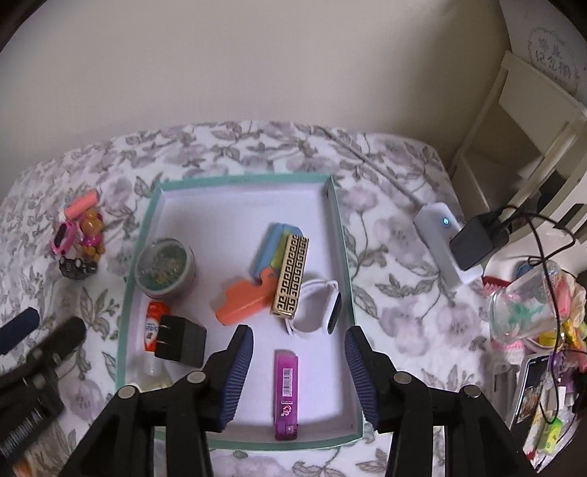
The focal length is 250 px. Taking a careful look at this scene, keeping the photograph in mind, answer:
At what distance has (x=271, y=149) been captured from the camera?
1.236 feet

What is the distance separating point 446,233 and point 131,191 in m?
0.461

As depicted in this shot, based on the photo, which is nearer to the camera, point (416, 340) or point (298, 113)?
point (416, 340)

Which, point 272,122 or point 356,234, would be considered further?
point 272,122

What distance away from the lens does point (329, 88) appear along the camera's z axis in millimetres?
383

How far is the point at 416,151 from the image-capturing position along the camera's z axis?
0.405 m

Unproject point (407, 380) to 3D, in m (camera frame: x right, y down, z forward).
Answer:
(0.039, 0.047, 0.066)

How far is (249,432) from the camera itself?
0.170 m

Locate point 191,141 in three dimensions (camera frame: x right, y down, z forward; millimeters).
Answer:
(-181, -178, 390)

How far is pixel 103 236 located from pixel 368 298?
369mm

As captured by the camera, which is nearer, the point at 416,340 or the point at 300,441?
the point at 300,441

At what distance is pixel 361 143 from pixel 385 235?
196 millimetres

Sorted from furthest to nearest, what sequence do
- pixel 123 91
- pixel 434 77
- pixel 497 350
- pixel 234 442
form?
pixel 123 91 → pixel 434 77 → pixel 497 350 → pixel 234 442

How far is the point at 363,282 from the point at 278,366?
12.8 cm

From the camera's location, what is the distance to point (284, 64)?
0.349 metres

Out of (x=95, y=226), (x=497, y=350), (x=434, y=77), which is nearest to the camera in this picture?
(x=497, y=350)

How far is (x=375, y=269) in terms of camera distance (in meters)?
0.270

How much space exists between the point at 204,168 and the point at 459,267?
1.237 ft

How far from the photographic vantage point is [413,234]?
0.986 feet

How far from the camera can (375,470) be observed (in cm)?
14.7

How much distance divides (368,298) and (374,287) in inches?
0.62

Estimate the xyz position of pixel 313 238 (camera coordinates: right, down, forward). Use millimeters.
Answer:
(23, 0, 285)

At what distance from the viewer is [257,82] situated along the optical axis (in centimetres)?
37.9
